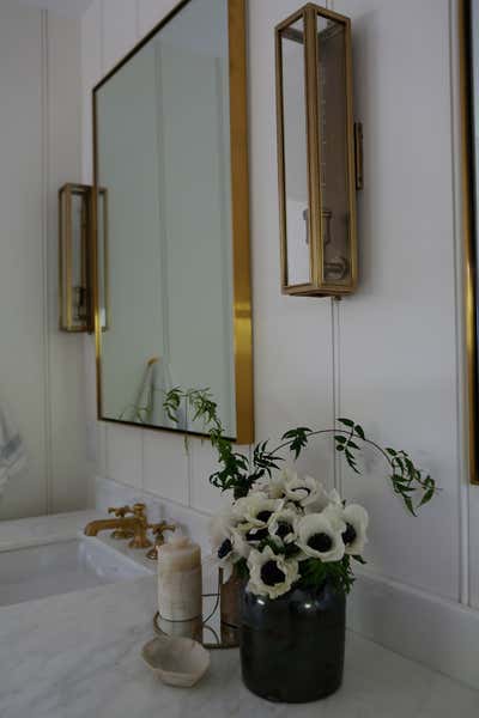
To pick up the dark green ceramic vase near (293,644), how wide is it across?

0.14 meters wide.

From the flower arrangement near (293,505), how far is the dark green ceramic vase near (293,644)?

Estimated: 0.19 meters.

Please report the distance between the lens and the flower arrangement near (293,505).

I'd say 1.37 meters.

